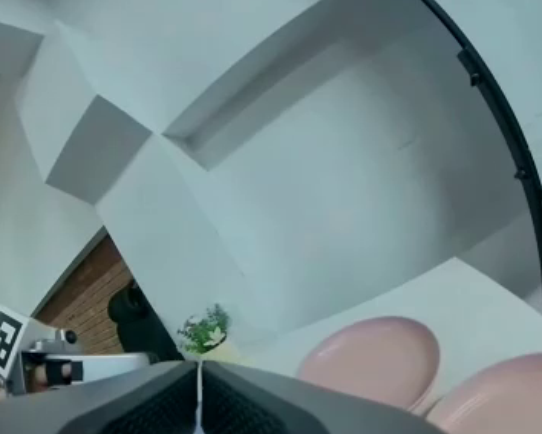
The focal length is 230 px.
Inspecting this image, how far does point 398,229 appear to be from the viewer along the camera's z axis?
733mm

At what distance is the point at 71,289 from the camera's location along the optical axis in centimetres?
111.0

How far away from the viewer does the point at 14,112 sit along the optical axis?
870 mm

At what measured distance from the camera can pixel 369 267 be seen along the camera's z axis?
761 millimetres

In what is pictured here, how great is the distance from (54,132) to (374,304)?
42.76 inches

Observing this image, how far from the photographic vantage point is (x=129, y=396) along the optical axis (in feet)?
0.17

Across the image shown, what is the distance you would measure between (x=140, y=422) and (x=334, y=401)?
0.209ft

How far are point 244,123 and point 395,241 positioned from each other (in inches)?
24.36

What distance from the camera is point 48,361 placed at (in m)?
0.12

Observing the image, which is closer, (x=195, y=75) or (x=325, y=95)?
(x=195, y=75)

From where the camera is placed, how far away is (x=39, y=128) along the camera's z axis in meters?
0.56

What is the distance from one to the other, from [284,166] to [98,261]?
1.08 m

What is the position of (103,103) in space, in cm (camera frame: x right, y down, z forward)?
(-44.3, -34.1, 51.8)

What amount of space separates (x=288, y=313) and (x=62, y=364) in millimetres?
762

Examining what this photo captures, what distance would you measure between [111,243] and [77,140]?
620 millimetres

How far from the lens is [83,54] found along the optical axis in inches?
20.57

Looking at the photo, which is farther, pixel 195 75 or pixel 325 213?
pixel 325 213

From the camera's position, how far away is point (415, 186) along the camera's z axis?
71.0 cm

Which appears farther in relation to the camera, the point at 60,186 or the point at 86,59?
the point at 60,186

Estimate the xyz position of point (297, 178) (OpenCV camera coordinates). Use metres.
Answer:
(0.087, -0.123, 0.773)

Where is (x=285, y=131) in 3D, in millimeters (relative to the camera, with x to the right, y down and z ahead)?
(53, -276, 760)
